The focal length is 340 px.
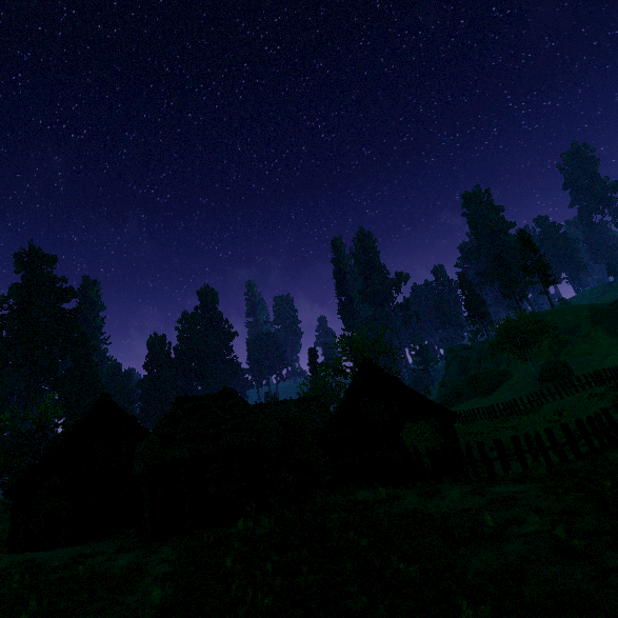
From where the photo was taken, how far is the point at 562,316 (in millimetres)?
57601

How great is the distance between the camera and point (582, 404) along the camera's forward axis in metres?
22.7

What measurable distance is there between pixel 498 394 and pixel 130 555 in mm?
55044

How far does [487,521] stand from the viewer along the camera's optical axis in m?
7.73

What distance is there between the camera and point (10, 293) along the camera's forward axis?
7439cm

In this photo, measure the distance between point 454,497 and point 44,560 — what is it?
15.0 meters

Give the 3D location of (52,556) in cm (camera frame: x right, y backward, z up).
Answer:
(-1061, -1342, -1025)

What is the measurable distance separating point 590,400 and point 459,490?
17.0 m

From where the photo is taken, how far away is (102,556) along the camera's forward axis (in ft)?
41.1

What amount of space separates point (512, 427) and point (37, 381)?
85.3 m

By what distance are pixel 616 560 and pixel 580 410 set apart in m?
21.2

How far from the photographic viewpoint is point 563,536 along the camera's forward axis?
6.22 metres

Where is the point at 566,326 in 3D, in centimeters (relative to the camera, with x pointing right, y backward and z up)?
(4213, -5569, -308)

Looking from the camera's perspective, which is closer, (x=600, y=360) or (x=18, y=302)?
(x=600, y=360)

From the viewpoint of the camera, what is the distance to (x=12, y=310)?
2881 inches

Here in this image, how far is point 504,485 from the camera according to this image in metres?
10.9

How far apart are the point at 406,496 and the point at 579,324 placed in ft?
190

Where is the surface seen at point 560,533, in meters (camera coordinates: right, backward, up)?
(4.85, -6.44, -4.33)

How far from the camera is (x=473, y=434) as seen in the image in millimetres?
31216
